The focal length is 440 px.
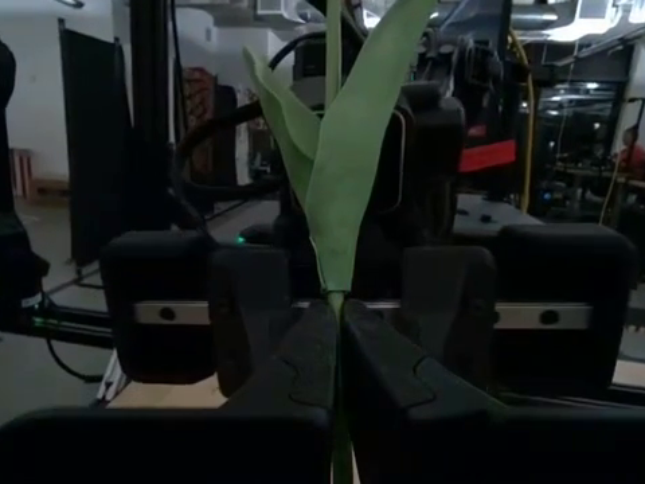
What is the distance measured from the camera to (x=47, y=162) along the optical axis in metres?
4.10

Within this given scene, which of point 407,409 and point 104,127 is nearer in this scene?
point 407,409

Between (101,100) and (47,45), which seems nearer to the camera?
(101,100)

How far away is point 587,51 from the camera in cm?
477.3

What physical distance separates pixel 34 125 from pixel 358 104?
4.97m

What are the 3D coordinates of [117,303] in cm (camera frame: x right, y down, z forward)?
(-8.5, 2.6, 17.7)

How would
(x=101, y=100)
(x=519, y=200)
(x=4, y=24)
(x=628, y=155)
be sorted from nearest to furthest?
(x=519, y=200) → (x=101, y=100) → (x=4, y=24) → (x=628, y=155)

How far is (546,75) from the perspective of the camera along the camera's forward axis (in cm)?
109.7

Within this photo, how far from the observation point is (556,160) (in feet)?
16.86

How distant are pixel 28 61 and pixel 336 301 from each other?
509.4cm

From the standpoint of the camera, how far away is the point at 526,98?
3.674ft

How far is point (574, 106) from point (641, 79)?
62.5 centimetres

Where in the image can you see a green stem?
(336, 304)

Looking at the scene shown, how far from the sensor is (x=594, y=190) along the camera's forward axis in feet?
16.48

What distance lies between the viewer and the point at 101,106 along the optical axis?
10.684 feet

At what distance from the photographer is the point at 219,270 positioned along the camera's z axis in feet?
0.48

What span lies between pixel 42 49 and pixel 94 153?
1621 mm

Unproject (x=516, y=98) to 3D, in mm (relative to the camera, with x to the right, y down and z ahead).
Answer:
(470, -348, 1088)
